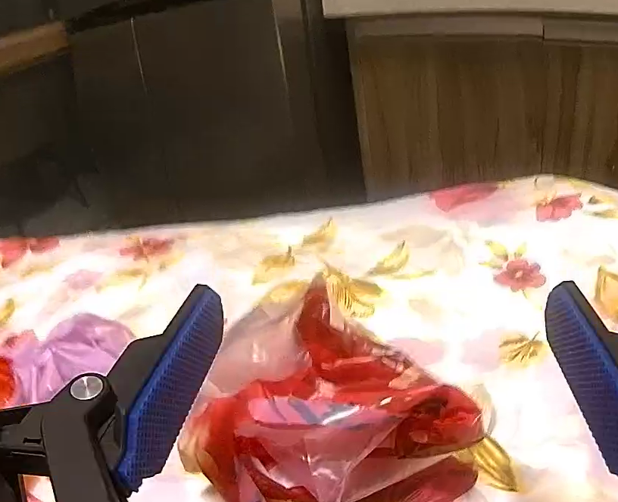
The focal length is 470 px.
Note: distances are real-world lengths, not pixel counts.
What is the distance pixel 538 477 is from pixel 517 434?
25 millimetres

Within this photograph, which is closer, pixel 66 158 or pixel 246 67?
pixel 246 67

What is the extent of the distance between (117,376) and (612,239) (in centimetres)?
28.7

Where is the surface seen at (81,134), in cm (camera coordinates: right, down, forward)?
(-64.7, -29.4, 117.2)

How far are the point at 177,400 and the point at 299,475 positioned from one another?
5.5cm

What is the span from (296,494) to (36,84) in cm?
125.7

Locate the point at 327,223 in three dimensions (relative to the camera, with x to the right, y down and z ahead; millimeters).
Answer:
(14, -21, 362)

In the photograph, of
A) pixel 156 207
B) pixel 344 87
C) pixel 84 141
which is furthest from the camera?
pixel 84 141

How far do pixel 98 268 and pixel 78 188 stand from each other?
1.063 metres

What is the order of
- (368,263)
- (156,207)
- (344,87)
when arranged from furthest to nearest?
(156,207) → (344,87) → (368,263)

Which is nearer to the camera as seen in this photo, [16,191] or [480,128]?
[480,128]

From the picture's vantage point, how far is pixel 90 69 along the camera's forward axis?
0.971 metres

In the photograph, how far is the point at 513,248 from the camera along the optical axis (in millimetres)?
285

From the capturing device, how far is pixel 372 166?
82.4 cm

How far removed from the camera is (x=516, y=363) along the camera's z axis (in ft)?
0.695

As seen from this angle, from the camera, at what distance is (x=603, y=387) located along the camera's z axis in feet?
0.251

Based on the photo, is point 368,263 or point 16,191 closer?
point 368,263

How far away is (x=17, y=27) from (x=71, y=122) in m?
0.313

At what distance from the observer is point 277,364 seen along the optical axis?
140 millimetres

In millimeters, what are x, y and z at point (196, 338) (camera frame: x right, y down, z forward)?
(-27, 21, 108)

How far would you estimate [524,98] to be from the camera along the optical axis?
59.8 centimetres

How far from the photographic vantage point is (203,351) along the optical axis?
0.112m

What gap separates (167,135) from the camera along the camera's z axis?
896 millimetres
